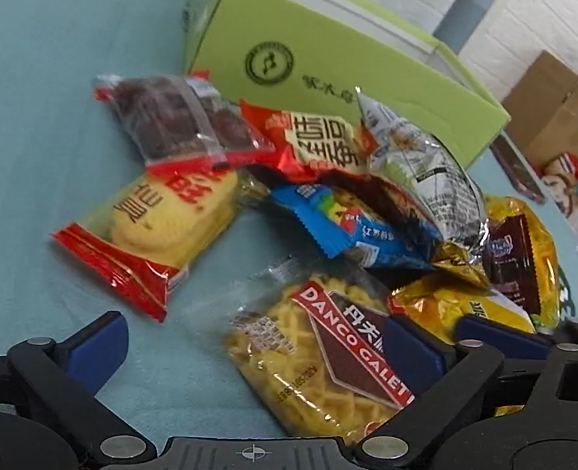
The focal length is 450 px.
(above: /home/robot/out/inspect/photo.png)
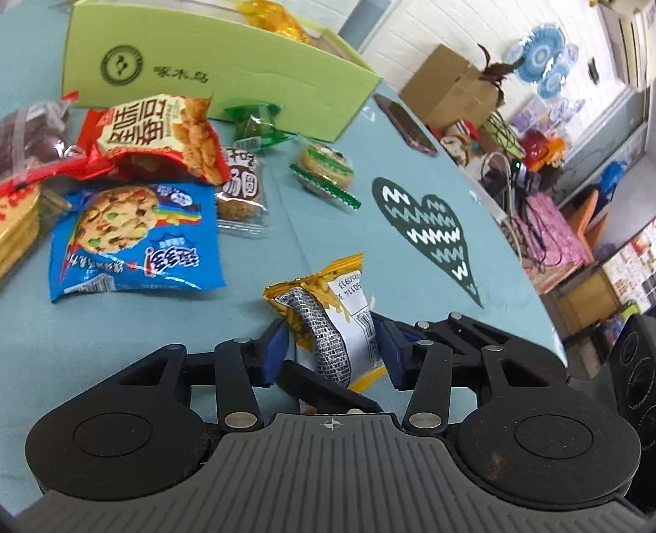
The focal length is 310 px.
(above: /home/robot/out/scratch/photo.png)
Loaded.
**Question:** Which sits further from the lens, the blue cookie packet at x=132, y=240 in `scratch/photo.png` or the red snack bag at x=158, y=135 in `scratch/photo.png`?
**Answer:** the red snack bag

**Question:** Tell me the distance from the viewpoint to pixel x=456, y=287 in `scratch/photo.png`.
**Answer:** 294 mm

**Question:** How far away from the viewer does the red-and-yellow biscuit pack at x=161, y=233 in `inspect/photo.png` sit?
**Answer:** 182 mm

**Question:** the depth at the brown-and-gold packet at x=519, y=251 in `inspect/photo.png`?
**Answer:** 253 mm

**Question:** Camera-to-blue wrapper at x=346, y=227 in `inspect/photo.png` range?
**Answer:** 227 mm

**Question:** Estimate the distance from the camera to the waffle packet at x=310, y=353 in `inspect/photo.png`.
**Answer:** 183 mm

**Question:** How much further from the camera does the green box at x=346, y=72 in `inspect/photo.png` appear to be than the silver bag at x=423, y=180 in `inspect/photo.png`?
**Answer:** 91 mm

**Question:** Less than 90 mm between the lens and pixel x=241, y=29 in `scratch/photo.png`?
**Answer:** no

